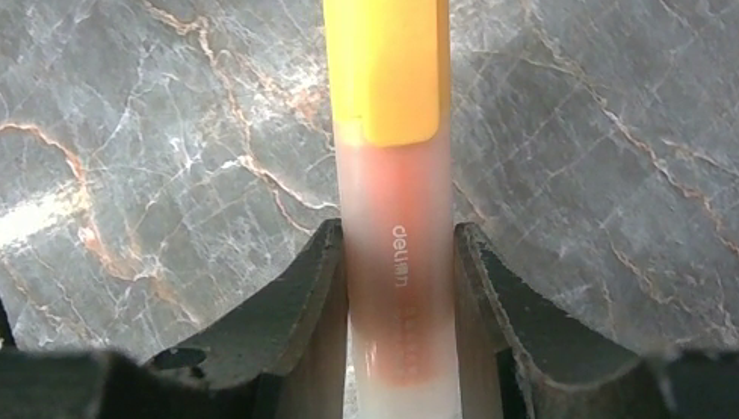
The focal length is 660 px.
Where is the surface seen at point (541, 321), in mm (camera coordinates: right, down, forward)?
(23, 15, 88)

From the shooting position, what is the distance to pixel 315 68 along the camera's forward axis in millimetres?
207

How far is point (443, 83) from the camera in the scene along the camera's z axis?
0.394 ft

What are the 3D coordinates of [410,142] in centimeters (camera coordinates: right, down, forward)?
(0.8, -1.3, 12.2)

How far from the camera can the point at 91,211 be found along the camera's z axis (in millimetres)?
233

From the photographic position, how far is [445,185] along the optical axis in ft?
0.425

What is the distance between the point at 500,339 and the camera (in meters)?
0.082

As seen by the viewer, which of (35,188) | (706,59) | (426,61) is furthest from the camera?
(35,188)

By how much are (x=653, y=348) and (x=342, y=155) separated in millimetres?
117

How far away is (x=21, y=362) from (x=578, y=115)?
0.173 m

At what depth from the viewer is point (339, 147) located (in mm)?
127

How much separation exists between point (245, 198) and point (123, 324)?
6.3 centimetres

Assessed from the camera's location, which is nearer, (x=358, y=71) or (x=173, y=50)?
(x=358, y=71)

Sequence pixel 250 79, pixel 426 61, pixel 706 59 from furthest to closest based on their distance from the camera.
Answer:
pixel 250 79 → pixel 706 59 → pixel 426 61

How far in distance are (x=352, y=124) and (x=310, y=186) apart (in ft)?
0.295

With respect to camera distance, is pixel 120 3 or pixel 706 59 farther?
pixel 120 3

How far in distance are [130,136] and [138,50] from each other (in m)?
0.029

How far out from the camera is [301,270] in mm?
112

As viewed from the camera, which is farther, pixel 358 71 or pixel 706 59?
pixel 706 59

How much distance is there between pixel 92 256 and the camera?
23.4cm

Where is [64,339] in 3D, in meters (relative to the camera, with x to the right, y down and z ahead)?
(-0.107, 0.045, 0.240)

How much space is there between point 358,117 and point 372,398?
0.209ft

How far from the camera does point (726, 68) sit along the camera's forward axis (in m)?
0.174
